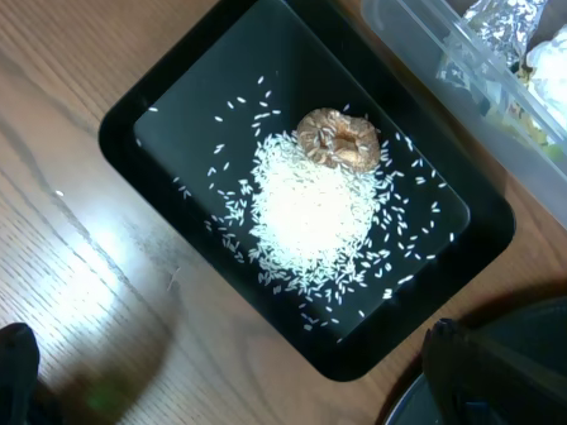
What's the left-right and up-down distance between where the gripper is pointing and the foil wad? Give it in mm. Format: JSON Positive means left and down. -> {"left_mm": -196, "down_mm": -61}
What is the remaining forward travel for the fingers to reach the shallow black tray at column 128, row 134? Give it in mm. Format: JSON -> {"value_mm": 238}
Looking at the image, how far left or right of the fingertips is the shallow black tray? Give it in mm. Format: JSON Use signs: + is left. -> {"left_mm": 80}
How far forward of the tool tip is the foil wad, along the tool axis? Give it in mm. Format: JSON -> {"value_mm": 252}
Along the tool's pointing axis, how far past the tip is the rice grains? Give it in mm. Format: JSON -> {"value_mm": 220}
